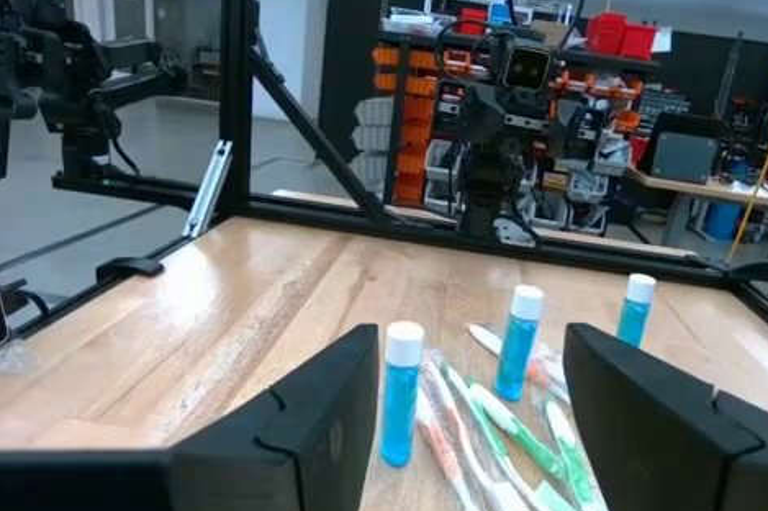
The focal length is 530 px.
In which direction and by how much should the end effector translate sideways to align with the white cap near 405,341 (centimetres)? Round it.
I'd say 2 centimetres to the left.

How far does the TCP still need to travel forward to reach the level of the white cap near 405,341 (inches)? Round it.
About 7 inches along the axis.

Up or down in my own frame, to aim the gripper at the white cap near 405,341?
Go down.

